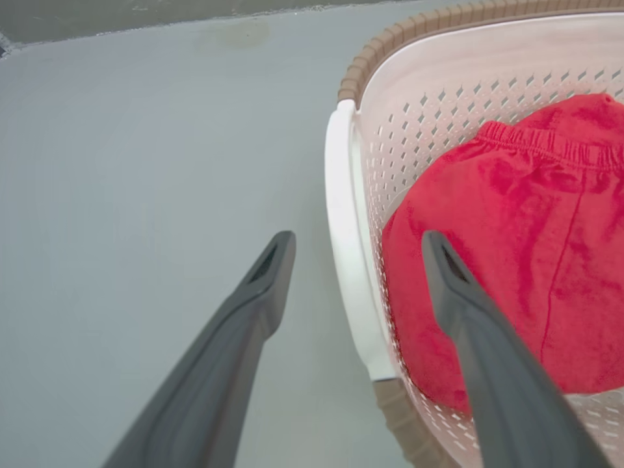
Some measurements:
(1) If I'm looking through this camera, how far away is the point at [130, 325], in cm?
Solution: 26.6 cm
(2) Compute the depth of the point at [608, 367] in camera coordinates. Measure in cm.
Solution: 15.1 cm
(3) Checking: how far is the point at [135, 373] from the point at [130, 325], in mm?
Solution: 38 mm
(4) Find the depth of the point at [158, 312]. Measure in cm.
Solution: 26.6 cm
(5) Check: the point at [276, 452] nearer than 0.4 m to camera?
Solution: yes
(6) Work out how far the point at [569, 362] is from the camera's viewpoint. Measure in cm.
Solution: 15.6 cm
